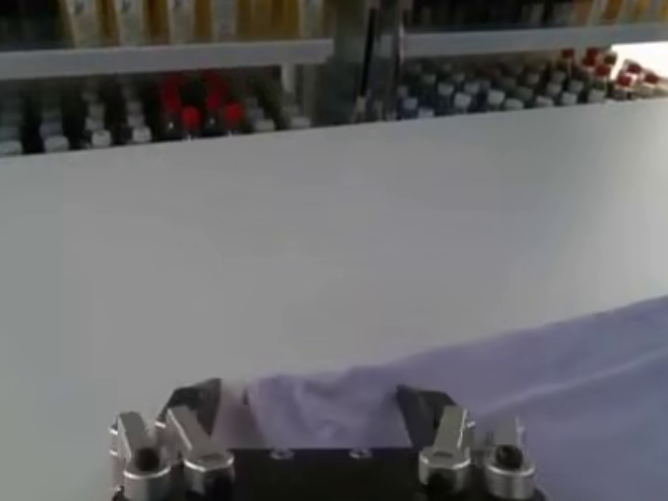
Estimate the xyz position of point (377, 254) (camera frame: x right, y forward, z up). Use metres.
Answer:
(0.024, 0.318, -0.003)

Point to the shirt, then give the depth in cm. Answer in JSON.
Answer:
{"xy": [609, 402], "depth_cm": 24.7}

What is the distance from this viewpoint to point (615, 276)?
12.97 inches

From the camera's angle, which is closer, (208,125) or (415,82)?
(208,125)

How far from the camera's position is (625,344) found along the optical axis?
0.917 ft

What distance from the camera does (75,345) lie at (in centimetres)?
23.5

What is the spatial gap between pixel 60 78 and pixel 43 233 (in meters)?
0.827

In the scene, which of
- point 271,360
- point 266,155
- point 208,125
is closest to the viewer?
point 271,360

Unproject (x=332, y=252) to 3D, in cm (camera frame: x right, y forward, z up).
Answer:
(-0.2, 31.4, -0.2)

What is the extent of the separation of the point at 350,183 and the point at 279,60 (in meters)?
0.612

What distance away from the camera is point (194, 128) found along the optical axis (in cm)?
93.8

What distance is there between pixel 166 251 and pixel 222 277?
0.040 m

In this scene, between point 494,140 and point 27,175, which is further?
point 494,140

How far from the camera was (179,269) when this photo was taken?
0.942 ft

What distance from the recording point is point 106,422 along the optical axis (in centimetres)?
20.6

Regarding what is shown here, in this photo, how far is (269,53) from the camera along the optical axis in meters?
0.909

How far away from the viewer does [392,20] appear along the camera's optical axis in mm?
857

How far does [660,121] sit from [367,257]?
1.267 feet
